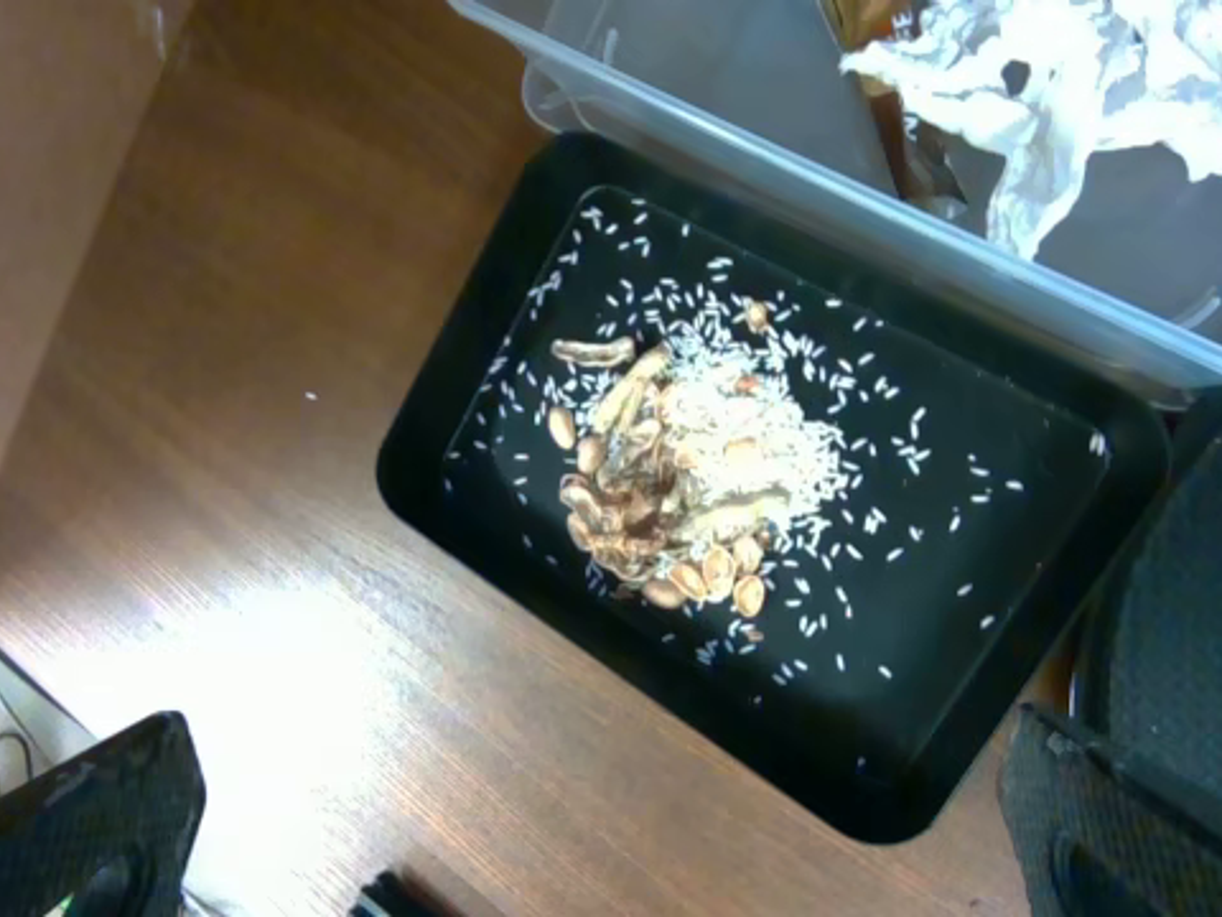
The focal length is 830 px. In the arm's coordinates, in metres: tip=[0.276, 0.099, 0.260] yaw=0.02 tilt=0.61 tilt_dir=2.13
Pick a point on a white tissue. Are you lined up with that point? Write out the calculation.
White tissue: at (1141, 64)
Spot straight below the gripper: (820, 576)
Gap right in the picture ≈ 0.112 m
Gap up in the picture ≈ 0.180 m
Picture right, in the arm's axes = (cos(yaw), sin(yaw)) = (cos(0.02), sin(0.02)) = (1.000, 0.020)
Picture up, in the arm's axes = (-sin(yaw), cos(yaw)) = (-0.020, 1.000)
Move = gap right × picture right + gap up × picture up = 0.112 × (1.000, 0.020) + 0.180 × (-0.020, 1.000) = (0.108, 0.182) m
New position = tip + move = (0.276, 0.099) + (0.108, 0.182) = (0.384, 0.281) m
Length of the move = √(0.108² + 0.182²) = 0.212 m
Lined up (within 0.02 m)? 0.212 ≥ 0.02, so no
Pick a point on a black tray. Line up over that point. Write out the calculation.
Black tray: at (864, 737)
Spot straight below the gripper: (820, 576)
Gap right in the picture ≈ 0.018 m
Gap up in the picture ≈ -0.066 m
Picture right, in the arm's axes = (cos(yaw), sin(yaw)) = (cos(0.02), sin(0.02)) = (1.000, 0.020)
Picture up, in the arm's axes = (-sin(yaw), cos(yaw)) = (-0.020, 1.000)
Move = gap right × picture right + gap up × picture up = 0.018 × (1.000, 0.020) + (-0.066) × (-0.020, 1.000) = (0.019, -0.066) m
New position = tip + move = (0.276, 0.099) + (0.019, -0.066) = (0.295, 0.033) m
Length of the move = √(0.019² + (-0.066)²) = 0.069 m
Lined up before moving (within 0.02 m)? 0.069 ≥ 0.02, so no
